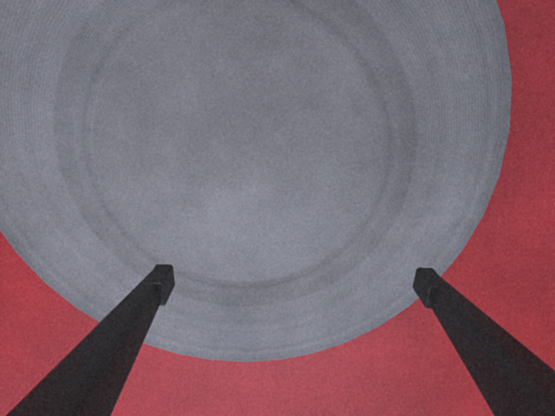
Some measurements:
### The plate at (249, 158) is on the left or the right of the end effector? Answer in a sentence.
In this image, the plate at (249, 158) sits on the gripper's left.

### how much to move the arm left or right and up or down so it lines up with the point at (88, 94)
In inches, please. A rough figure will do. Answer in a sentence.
In the wrist camera view, aligning the jaws with the point at (88, 94) takes a move of 4 in to the left and 3 in up.

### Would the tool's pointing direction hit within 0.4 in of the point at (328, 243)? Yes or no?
no

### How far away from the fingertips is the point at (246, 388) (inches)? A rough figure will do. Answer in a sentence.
The gap between the jaw tips and the point at (246, 388) is about 6 in.

